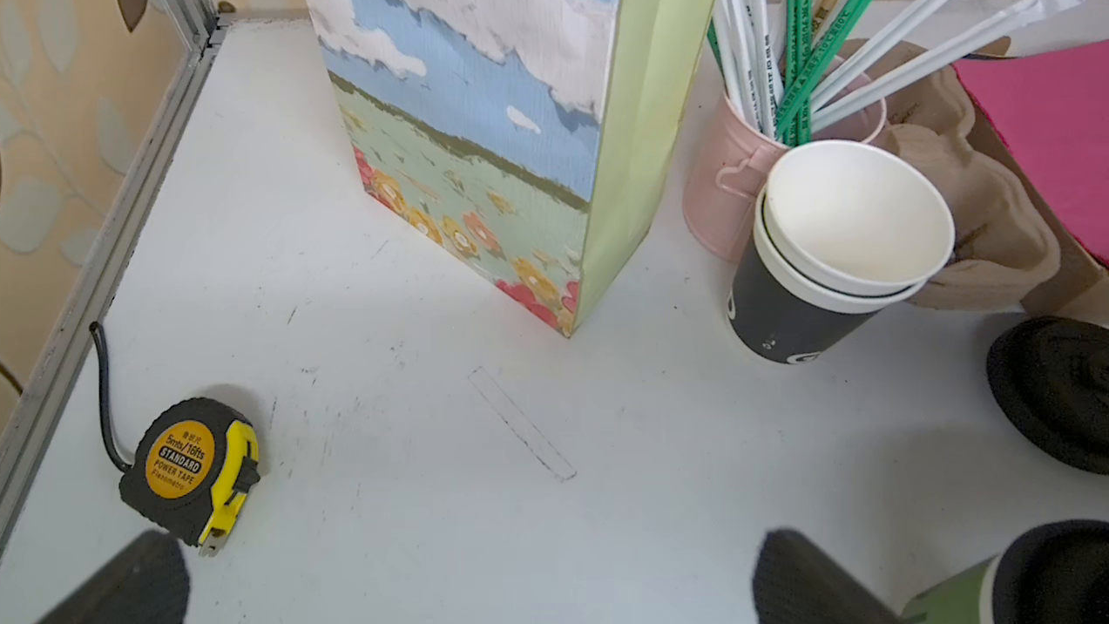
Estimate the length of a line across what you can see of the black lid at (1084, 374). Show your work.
Real span ≈ 8.3 cm
Edge pixels: (1060, 460), (1098, 327)
Span in pixels = sqrt((1098 - 1060)^2 + (460 - 327)^2) = 138 px
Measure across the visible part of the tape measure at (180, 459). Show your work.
Real span ≈ 7.2 cm
Edge pixels: (143, 437), (246, 498)
Span in pixels = sqrt((246 - 143)^2 + (498 - 437)^2) = 120 px
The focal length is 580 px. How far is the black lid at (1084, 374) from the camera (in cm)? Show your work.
Distance = focal length * real span / span in pixels = 580 * 8.3 / 138 = 34.9 cm
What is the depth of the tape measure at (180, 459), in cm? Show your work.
Distance = focal length * real span / span in pixels = 580 * 7.2 / 120 = 34.8 cm
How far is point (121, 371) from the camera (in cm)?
41.8
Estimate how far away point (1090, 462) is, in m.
0.34
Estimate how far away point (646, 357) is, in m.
0.40
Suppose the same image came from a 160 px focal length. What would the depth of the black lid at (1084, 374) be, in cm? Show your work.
Distance = focal length * real span / span in pixels = 160 * 8.3 / 138 = 9.6 cm
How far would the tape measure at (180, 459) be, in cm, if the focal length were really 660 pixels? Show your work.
Distance = focal length * real span / span in pixels = 660 * 7.2 / 120 = 39.6 cm
